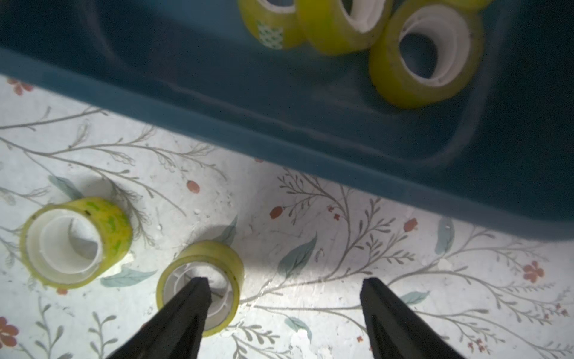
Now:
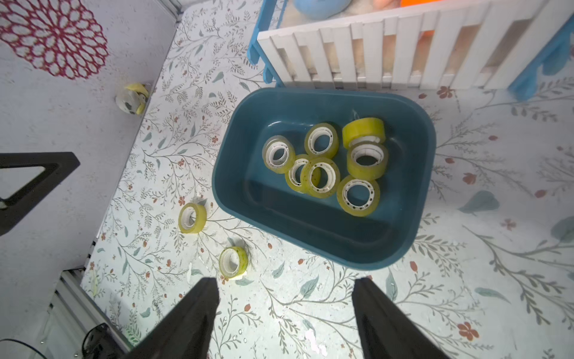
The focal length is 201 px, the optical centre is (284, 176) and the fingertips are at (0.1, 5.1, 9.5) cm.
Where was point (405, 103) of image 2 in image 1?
out of view
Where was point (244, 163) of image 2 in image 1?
out of view
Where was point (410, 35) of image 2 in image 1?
out of view
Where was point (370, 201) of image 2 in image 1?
[454, 69]
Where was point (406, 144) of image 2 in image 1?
out of view
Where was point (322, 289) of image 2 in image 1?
[325, 258]
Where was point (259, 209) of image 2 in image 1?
[149, 88]
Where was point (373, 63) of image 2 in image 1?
out of view
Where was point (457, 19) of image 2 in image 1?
out of view
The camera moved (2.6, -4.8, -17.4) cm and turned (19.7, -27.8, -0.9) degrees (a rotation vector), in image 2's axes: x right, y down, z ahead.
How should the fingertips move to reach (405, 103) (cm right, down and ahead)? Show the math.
Match in image 1: out of view, so can't triangulate
Depth ≈ 19.6 cm
Right of the camera ≈ 11.9 cm
Down from the camera ≈ -6.6 cm
From the fingertips = (right, down, depth) − fingertips = (11.9, -6.6, 19.6) − (0.1, 5.1, 9.5) = (11.8, -11.7, 10.1) cm
Is that point where the fingertips would close? no
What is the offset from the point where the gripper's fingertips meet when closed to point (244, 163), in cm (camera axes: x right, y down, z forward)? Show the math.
Match in image 1: out of view, so can't triangulate
Depth ≈ 32.4 cm
Right of the camera ≈ -6.4 cm
Down from the camera ≈ -1.9 cm
From the fingertips = (right, down, depth) − fingertips = (-6.4, -1.9, 32.4) − (0.1, 5.1, 9.5) = (-6.5, -7.0, 22.9) cm
Is that point where the fingertips would close? no
